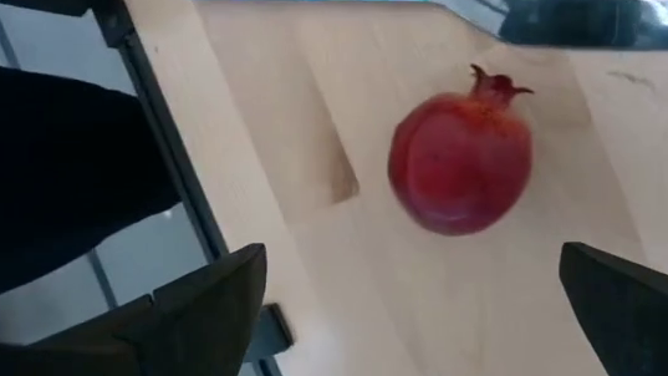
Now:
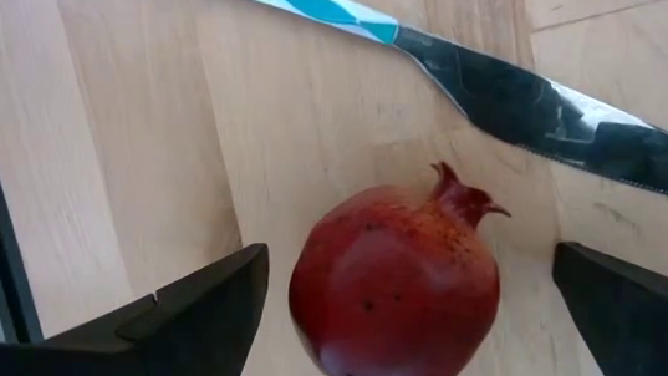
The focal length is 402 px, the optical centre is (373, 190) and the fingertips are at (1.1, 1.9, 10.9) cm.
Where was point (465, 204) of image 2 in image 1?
[496, 89]
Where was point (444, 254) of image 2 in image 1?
[487, 119]
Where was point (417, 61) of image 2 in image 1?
[446, 5]
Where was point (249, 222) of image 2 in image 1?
[355, 153]
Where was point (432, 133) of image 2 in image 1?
[471, 55]
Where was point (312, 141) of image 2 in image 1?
[387, 84]
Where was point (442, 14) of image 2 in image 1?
out of view
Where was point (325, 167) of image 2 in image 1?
[400, 99]
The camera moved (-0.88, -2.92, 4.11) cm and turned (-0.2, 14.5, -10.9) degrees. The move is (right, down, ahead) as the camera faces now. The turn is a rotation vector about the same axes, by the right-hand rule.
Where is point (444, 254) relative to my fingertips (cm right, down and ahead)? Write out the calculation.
In image 1: (487, 119)
Lens distortion: small
Corrected for the turn = (487, 119) rotated by (0.2, -14.5, 10.9) degrees = (394, 133)
Parallax in y = 133 - 254 = -121 px
Pixels from centre = 133 - 190 = -57 px
Depth = (focal length * move down - pixels from centre * move ahead) / parallax = (402 * (-2.92) - (-57) * 4.11) / (-121) = (-1173.84 - (-234.27)) / (-121) = -939.57 / (-121) = 7.8 cm
Right of the camera = (x - centre x) * depth / focal length = (444 - 373) * 7.8 / 402 = 1.4 cm
Down from the camera = (y - centre y) * depth / focal length = (254 - 190) * 7.8 / 402 = 1.2 cm
Offset = (right, down, depth) - fingertips = (1.4, 1.2, 7.8) - (1.1, 1.9, 10.9) = (0.3, -0.7, -3.1) cm
Would closing now pinch that exact spot? maybe
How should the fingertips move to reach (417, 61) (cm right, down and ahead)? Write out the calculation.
In image 1: (446, 5)
Lens distortion: small
Corrected for the turn = (446, 5) rotated by (0.2, -14.5, 10.9) degrees = (377, 15)
Parallax in y = 15 - 61 = -46 px
Pixels from centre = 15 - 190 = -175 px
Depth = (focal length * move down - pixels from centre * move ahead) / parallax = (402 * (-2.92) - (-175) * 4.11) / (-46) = (-1173.84 - (-719.25)) / (-46) = -454.59 / (-46) = 9.9 cm
Right of the camera = (x - centre x) * depth / focal length = (417 - 373) * 9.9 / 402 = 1.1 cm
Down from the camera = (y - centre y) * depth / focal length = (61 - 190) * 9.9 / 402 = -3.2 cm
Offset = (right, down, depth) - fingertips = (1.1, -3.2, 9.9) - (1.1, 1.9, 10.9) = (0.0, -5.1, -1.0) cm
Would closing now pinch that exact spot? no
